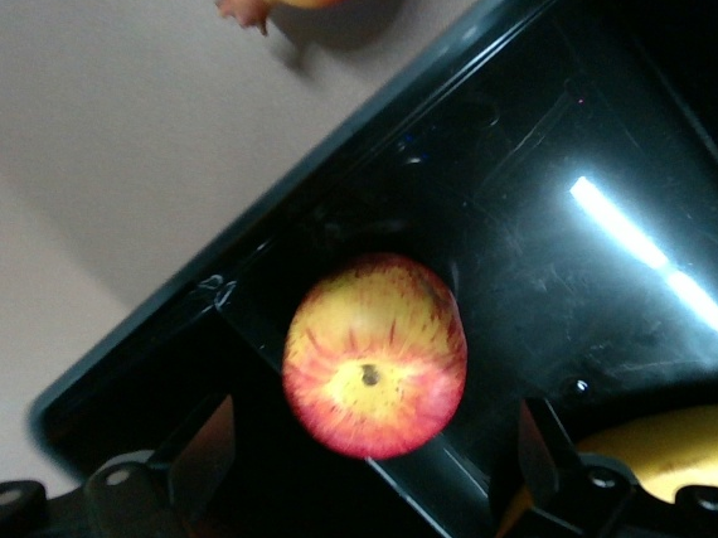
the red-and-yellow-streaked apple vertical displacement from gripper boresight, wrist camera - Up: 0.026 m.
